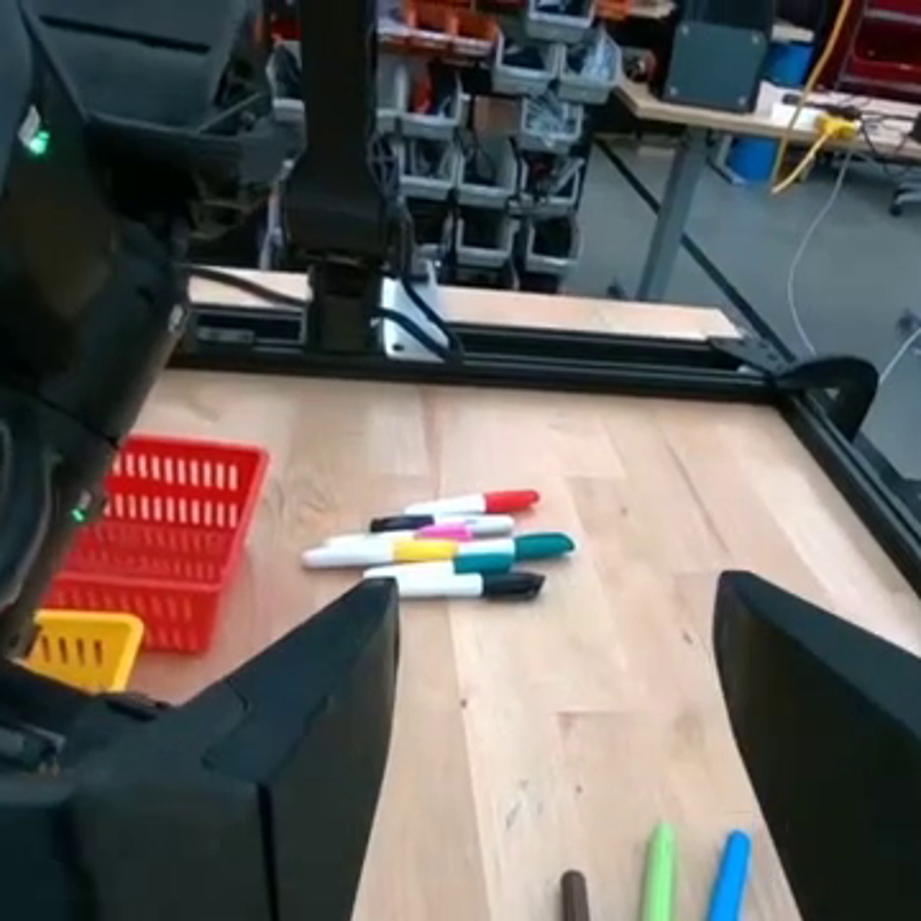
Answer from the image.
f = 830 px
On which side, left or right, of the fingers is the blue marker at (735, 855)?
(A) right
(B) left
(A) right
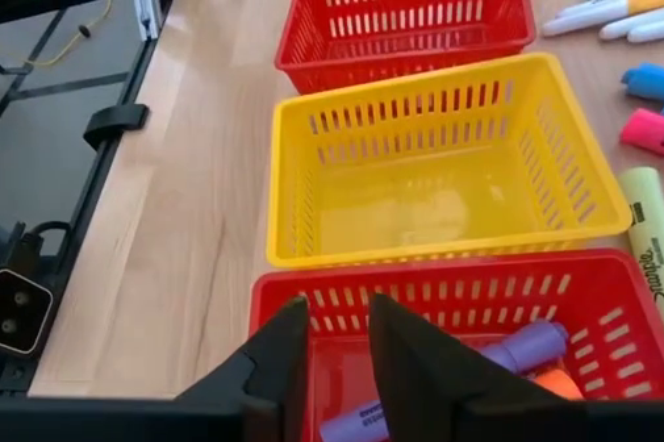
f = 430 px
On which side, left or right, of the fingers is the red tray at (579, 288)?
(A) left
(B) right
(B) right
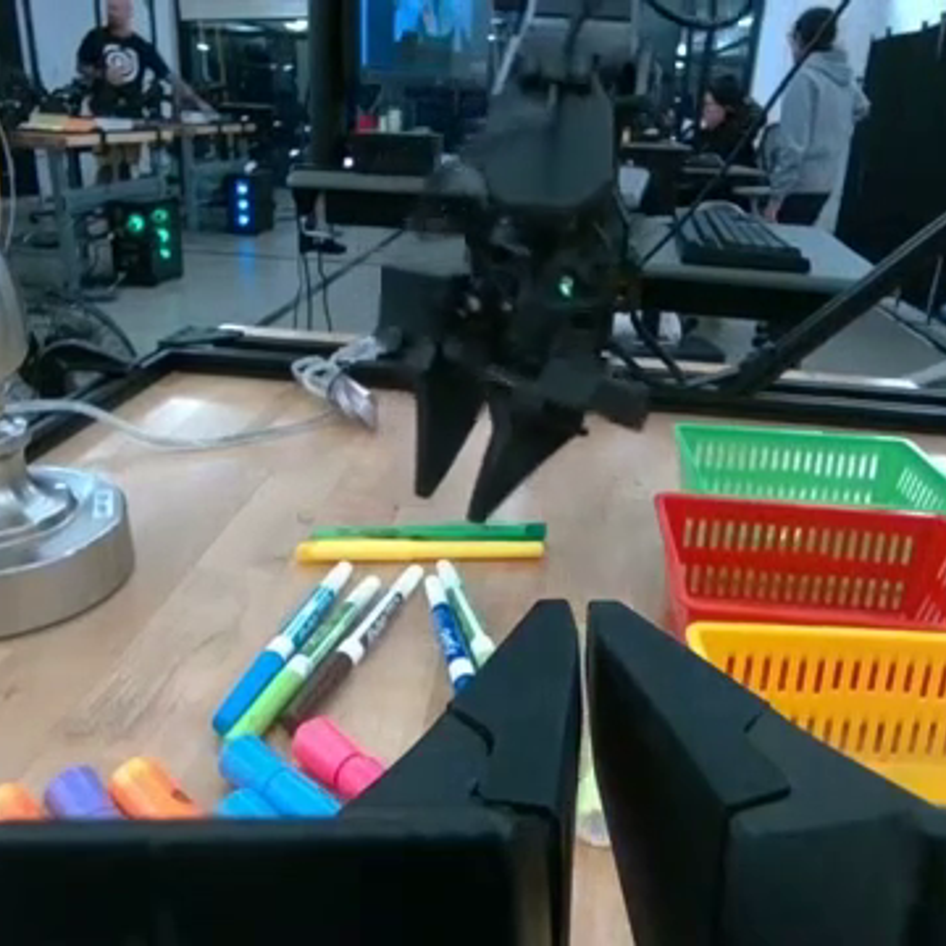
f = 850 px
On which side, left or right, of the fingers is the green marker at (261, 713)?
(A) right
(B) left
(B) left
